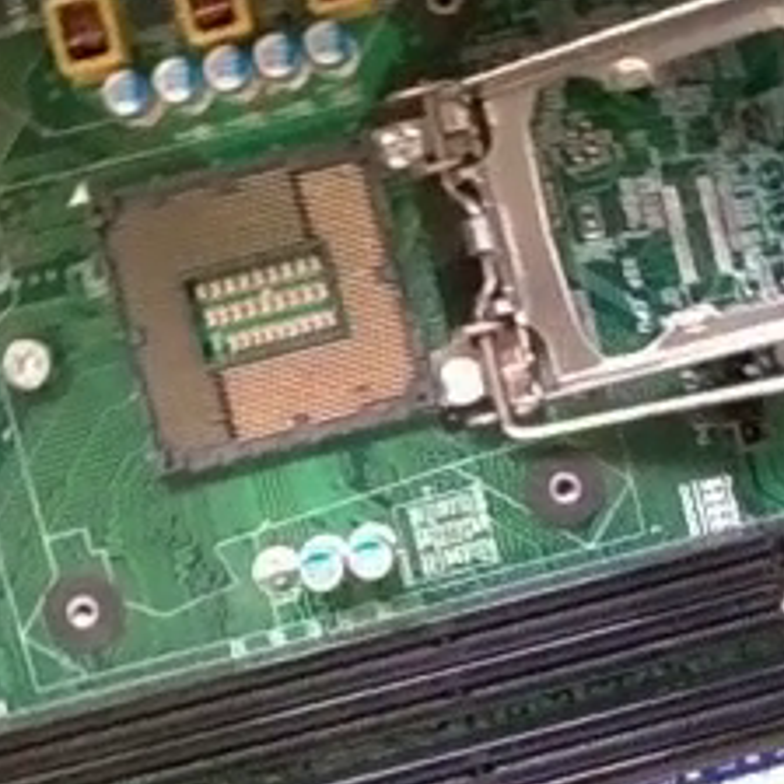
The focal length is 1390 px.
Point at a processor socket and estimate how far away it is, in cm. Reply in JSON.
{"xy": [267, 299], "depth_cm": 20.5}
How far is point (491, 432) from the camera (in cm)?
20.9
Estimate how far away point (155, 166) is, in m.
0.203
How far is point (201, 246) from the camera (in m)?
0.202
